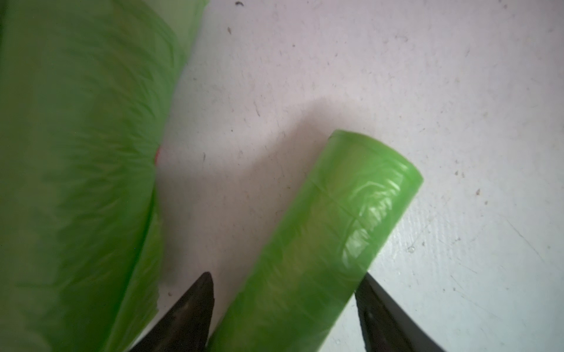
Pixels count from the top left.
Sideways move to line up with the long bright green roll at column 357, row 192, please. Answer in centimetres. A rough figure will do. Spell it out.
Three centimetres to the right.
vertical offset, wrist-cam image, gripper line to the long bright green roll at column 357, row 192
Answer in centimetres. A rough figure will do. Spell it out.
Five centimetres up.
